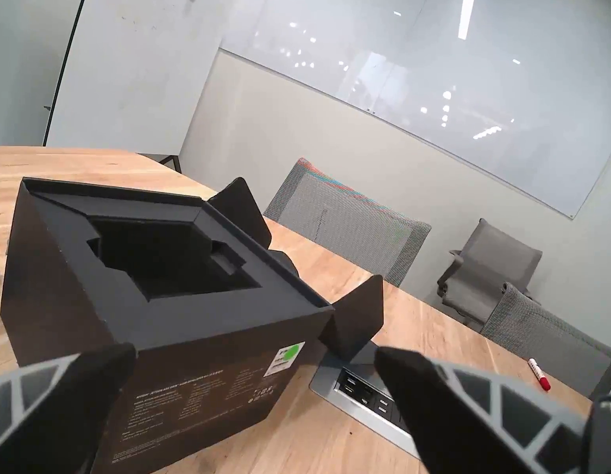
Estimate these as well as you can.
Operator: How far does pixel (54, 222) lie from the point of view of this shot? Report lengths in cm.
Robot: The camera is 27 centimeters from pixel (54, 222).
Operator: What's the depth to pixel (280, 209)? Report lengths in cm.
Robot: It's about 118 centimeters away.
Operator: Camera distance of pixel (98, 306)? Report lengths in cm.
Robot: It's 21 centimeters away.
Operator: What is the distance between pixel (540, 47) and pixel (280, 209), measured point to point? Report lengths in cm.
Robot: approx 221 centimeters
Operator: How far into the scene is pixel (423, 267), counting from the camera? Report lengths in cm.
Robot: It's about 271 centimeters away.
Operator: Calculate the distance from pixel (54, 222) to pixel (423, 267). Report lengths in cm.
Robot: roughly 266 centimeters
Operator: How far away from the viewer does pixel (540, 47) sit? Report lengths in cm.
Robot: About 230 centimeters.
Operator: From the camera's point of view, is pixel (526, 178) more than 440 centimeters away? (yes/no)
Robot: no
